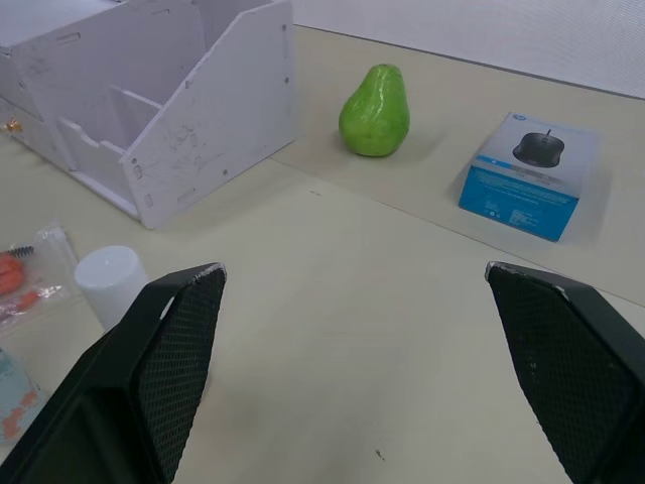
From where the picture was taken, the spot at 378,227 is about 33.0 centimeters away.
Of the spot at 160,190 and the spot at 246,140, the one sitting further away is the spot at 246,140.
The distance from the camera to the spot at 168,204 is 33.1 centimeters.
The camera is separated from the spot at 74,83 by 33.7 centimeters.
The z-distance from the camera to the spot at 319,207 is 34.9 centimeters.
